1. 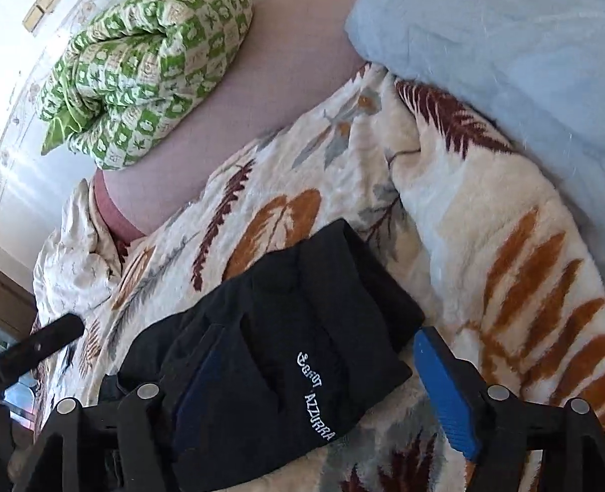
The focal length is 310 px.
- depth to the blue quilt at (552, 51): 9 cm
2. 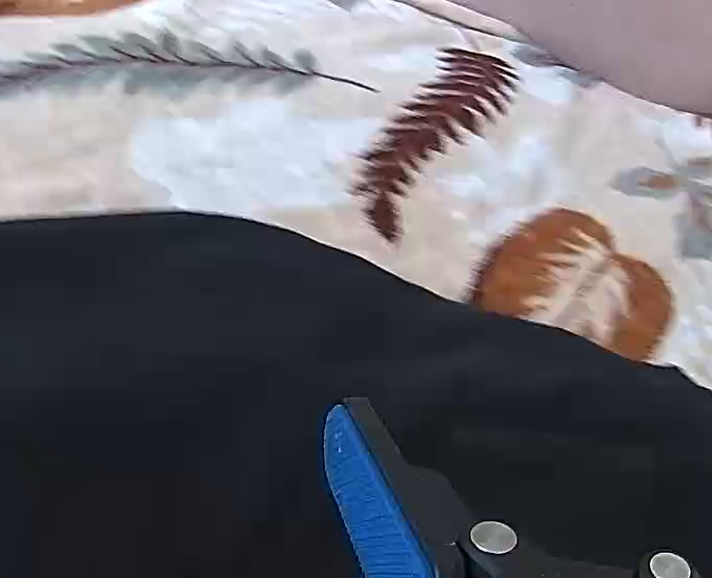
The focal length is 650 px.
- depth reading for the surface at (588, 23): 50 cm
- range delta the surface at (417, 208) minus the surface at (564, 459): 10 cm
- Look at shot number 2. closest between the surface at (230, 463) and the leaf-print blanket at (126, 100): The surface at (230, 463)
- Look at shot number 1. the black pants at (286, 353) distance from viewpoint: 20 cm
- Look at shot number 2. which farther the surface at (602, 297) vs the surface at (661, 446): The surface at (602, 297)
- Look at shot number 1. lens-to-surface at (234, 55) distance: 44 cm
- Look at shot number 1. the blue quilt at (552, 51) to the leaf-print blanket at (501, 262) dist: 12 cm
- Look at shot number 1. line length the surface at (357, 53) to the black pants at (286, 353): 47 cm
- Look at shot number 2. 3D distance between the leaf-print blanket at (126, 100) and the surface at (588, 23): 39 cm
